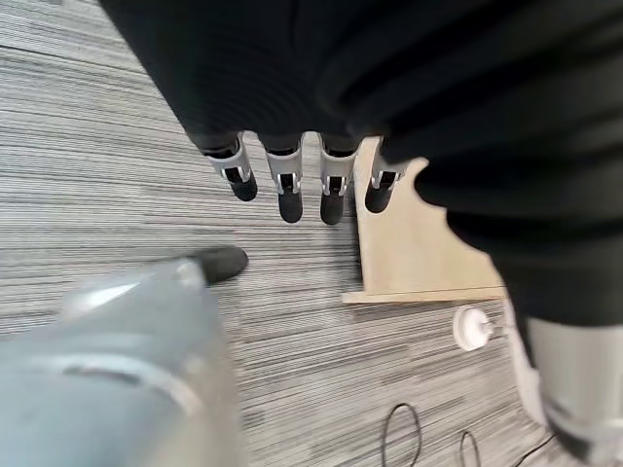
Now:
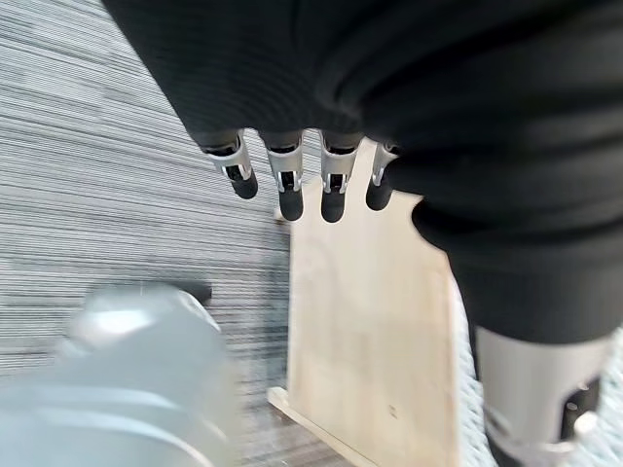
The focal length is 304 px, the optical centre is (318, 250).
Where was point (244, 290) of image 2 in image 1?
hidden
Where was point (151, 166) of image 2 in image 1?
hidden
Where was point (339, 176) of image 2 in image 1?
on the gripper
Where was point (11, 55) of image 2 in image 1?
hidden
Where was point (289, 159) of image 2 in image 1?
on the gripper
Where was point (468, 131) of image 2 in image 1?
on the gripper
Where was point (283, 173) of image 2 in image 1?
on the gripper
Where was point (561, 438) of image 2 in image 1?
on the gripper
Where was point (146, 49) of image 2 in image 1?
on the gripper
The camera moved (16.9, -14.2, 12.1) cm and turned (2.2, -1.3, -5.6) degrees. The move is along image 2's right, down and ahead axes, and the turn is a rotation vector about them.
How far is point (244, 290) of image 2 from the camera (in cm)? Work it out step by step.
In image 1: hidden, so can't triangulate
Depth ≈ 62.2 cm
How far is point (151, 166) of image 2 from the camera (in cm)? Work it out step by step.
In image 1: hidden, so can't triangulate
Depth ≈ 58.2 cm
